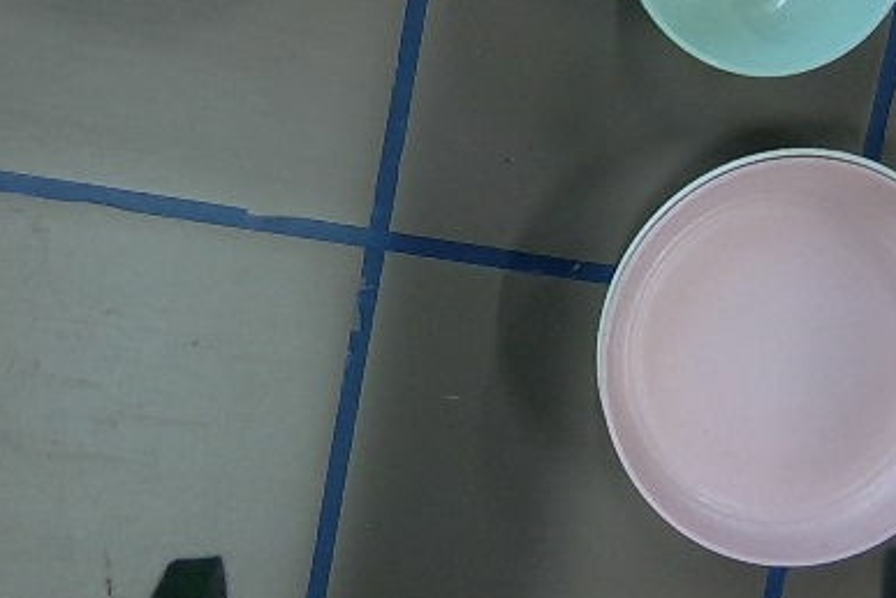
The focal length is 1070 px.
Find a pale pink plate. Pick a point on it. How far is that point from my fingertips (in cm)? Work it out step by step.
Where the fingertips would meet: pixel (547, 577), depth ≈ 16.0 cm
Pale pink plate: pixel (795, 348), depth ≈ 55.5 cm
Ahead = object depth − fingertip depth = 55.5 − 16.0 = 39.5 cm
Right of the fingertips ≈ 15.9 cm
Down from the fingertips ≈ 2.3 cm
Distance = √(ahead² + right² + down²) = √(39.5² + 15.9² + 2.3²) = 42.6 cm
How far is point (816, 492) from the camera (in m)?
0.559
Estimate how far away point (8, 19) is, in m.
0.505
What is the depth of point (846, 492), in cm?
55.7
